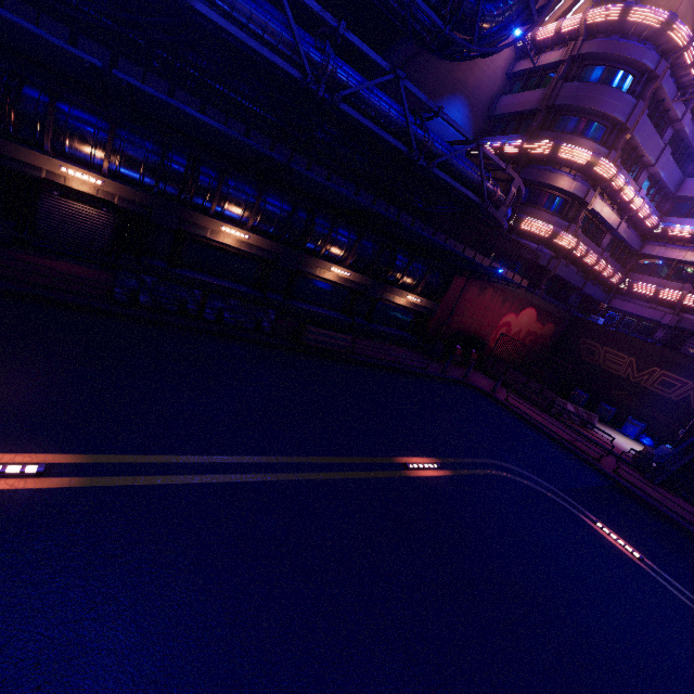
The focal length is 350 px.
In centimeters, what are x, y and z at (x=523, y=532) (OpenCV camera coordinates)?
(398, 420, 784)

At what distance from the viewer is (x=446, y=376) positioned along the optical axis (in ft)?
59.2

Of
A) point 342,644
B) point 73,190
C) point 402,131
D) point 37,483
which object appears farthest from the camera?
point 402,131

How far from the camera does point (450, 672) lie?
4.34 metres

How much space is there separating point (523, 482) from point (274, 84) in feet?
51.7

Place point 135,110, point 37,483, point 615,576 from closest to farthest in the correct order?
1. point 37,483
2. point 615,576
3. point 135,110

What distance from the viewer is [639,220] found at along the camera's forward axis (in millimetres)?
26516

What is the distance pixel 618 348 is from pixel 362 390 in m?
22.8

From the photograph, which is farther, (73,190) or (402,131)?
(402,131)

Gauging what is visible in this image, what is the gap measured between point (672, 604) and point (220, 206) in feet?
57.6

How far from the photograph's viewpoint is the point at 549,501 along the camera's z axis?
9.80 metres

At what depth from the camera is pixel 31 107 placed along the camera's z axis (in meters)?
10.3

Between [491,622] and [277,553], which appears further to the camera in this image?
[491,622]

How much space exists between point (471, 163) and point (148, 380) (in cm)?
1743

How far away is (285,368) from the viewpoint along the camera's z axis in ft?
37.1

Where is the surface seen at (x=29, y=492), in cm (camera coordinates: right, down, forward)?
(-399, 184, 437)

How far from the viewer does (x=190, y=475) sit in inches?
222

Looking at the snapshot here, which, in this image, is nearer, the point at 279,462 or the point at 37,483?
the point at 37,483

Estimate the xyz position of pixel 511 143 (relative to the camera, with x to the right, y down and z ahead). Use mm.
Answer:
(11510, -14246, 24312)

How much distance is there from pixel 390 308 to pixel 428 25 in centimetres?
1383

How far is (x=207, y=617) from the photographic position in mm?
3861

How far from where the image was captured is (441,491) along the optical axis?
319 inches

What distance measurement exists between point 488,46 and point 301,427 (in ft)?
73.8
